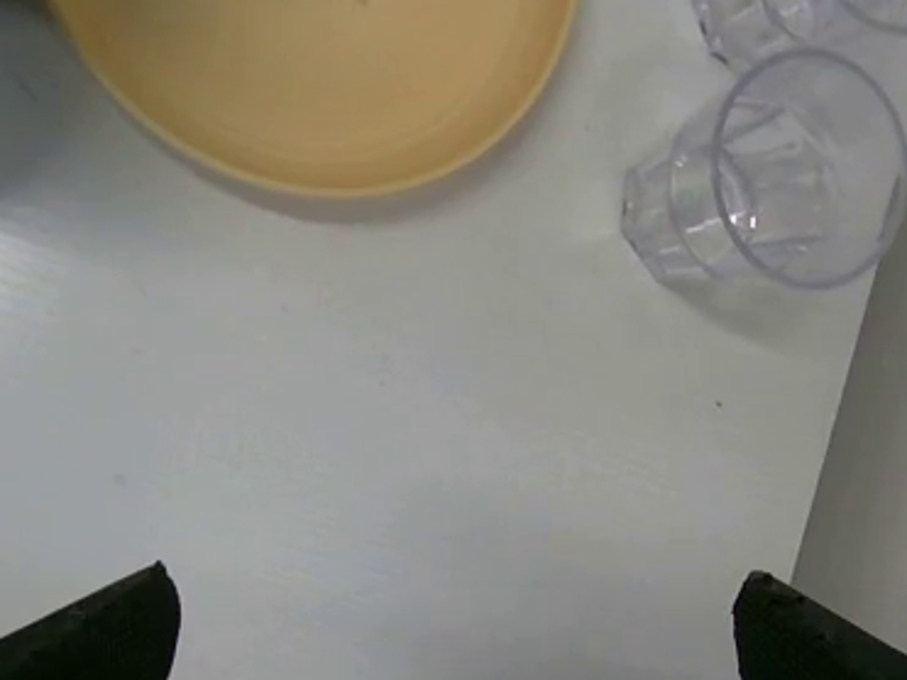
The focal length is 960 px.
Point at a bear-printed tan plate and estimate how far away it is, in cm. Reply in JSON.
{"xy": [331, 37], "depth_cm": 36.2}
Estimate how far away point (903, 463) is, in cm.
43.4
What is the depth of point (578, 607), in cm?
41.7
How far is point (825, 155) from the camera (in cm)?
43.3
